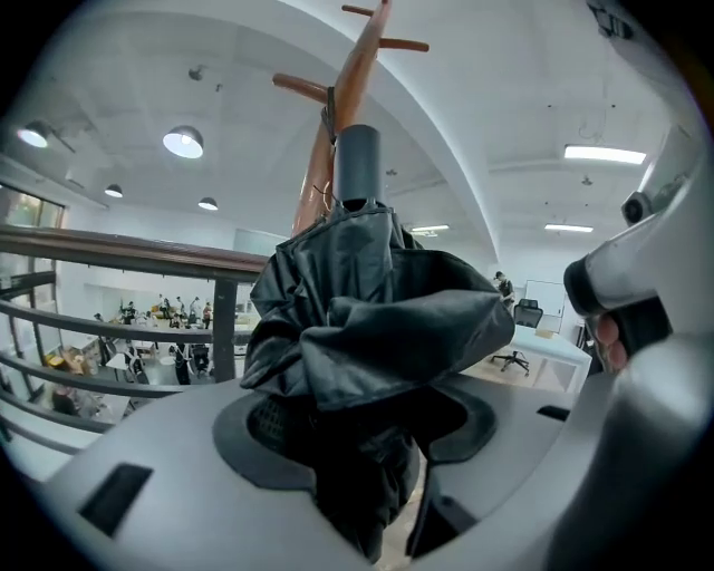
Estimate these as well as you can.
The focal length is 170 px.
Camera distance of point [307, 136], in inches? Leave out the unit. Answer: 98.0
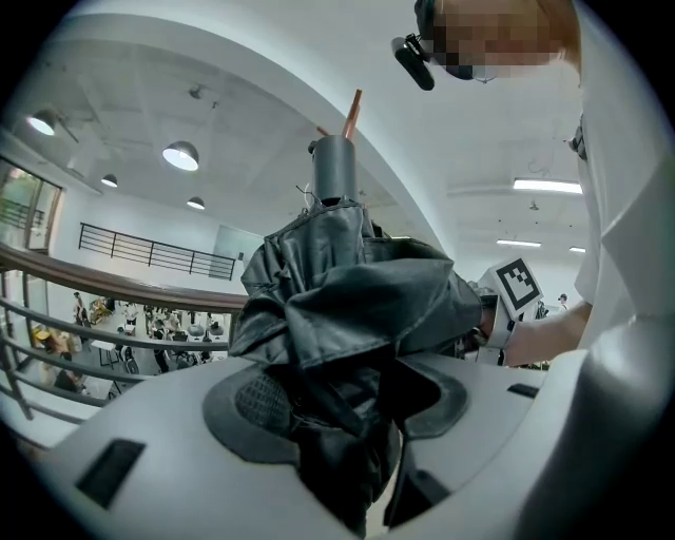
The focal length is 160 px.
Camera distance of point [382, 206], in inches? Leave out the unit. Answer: 158.6
